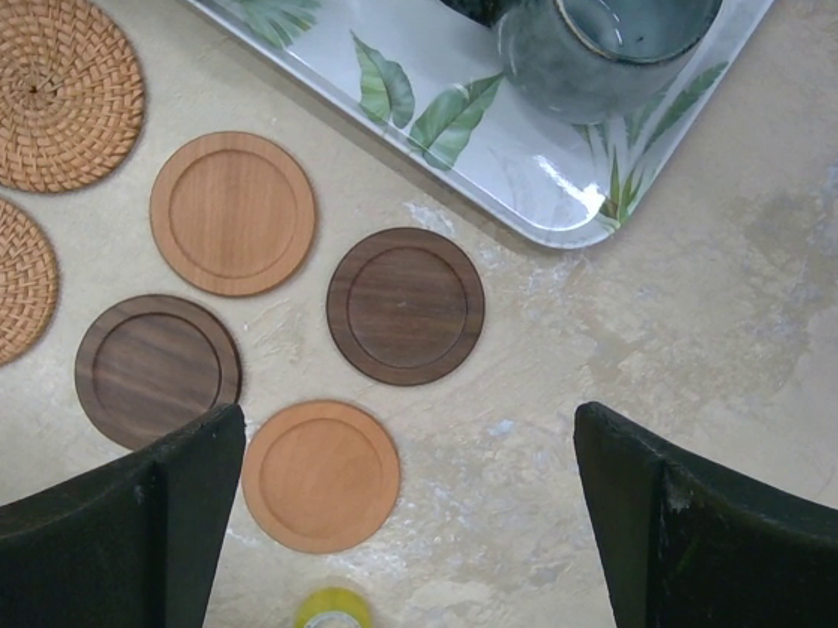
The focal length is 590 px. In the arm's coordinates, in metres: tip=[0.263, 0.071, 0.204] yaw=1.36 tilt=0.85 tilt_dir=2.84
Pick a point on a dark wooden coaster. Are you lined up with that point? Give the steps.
Dark wooden coaster: at (405, 299)
Going straight down, the gripper lands at: (381, 361)
Gap right in the picture ≈ 0.014 m
Gap up in the picture ≈ 0.036 m
Picture right, in the arm's axes = (cos(yaw), sin(yaw)) = (cos(1.36), sin(1.36)) = (0.209, 0.978)
Picture up, in the arm's axes = (-sin(yaw), cos(yaw)) = (-0.978, 0.209)
Move = gap right * picture right + gap up * picture up = 0.014 * (0.209, 0.978) + 0.036 * (-0.978, 0.209) = (-0.032, 0.021) m
New position = tip + move = (0.263, 0.071) + (-0.032, 0.021) = (0.231, 0.092) m
Distance to move = sqrt((-0.032)^2 + 0.021^2) = 0.038 m
Lined up (within 0.02 m)? 0.038 >= 0.02, so no
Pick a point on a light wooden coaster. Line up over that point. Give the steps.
Light wooden coaster: at (231, 200)
Going straight down, the gripper lands at: (381, 361)
Gap right in the picture ≈ -0.082 m
Gap up in the picture ≈ 0.090 m
Picture right, in the arm's axes = (cos(yaw), sin(yaw)) = (cos(1.36), sin(1.36)) = (0.209, 0.978)
Picture up, in the arm's axes = (-sin(yaw), cos(yaw)) = (-0.978, 0.209)
Move = gap right * picture right + gap up * picture up = -0.082 * (0.209, 0.978) + 0.090 * (-0.978, 0.209) = (-0.105, -0.061) m
New position = tip + move = (0.263, 0.071) + (-0.105, -0.061) = (0.158, 0.010) m
Distance to move = sqrt((-0.105)^2 + (-0.061)^2) = 0.121 m
Lined up already (within 0.02 m)? 0.121 >= 0.02, so no
